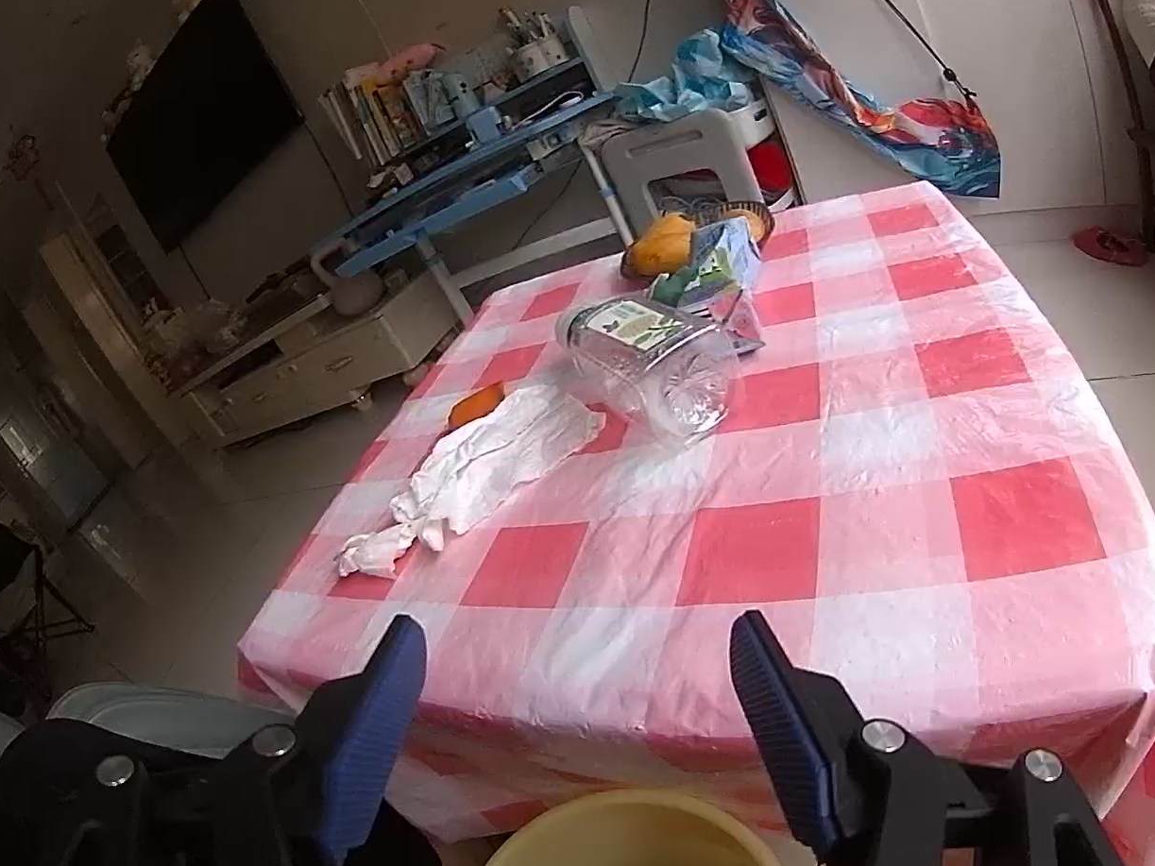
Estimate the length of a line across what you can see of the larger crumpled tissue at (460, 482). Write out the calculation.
True span ~ 19.1 cm
Endpoints: (340, 573), (575, 396)
Span in pixels = sqrt((575 - 340)**2 + (573 - 396)**2) = 294 px
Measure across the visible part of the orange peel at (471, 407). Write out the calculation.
True span ~ 4.8 cm
Endpoints: (447, 420), (505, 391)
Span in pixels = sqrt((505 - 447)**2 + (420 - 391)**2) = 65 px
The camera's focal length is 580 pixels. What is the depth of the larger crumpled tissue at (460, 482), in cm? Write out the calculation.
Depth = focal length * true span / span in pixels = 580 * 19.1 / 294 = 37.7 cm
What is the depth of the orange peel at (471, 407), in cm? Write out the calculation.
Depth = focal length * true span / span in pixels = 580 * 4.8 / 65 = 42.8 cm
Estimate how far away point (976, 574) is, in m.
0.166
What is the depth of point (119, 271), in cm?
241.0
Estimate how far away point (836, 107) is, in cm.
91.5
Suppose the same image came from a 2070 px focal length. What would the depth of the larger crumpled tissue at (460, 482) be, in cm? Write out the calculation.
Depth = focal length * true span / span in pixels = 2070 * 19.1 / 294 = 134.5 cm
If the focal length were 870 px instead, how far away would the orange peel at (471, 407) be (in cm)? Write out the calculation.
Depth = focal length * true span / span in pixels = 870 * 4.8 / 65 = 64.2 cm
